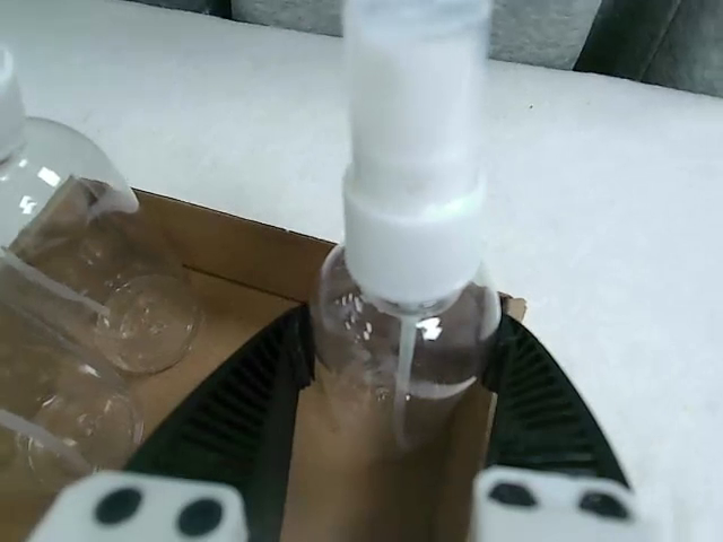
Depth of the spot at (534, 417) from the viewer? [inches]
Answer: About 3.8 in.
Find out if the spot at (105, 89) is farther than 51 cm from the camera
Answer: No.
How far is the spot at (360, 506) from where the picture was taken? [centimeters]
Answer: About 16.3 cm.
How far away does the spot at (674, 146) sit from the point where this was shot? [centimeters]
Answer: About 23.5 cm.
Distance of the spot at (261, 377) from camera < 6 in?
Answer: Yes.
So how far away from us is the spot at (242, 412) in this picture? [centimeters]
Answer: About 9.7 cm.
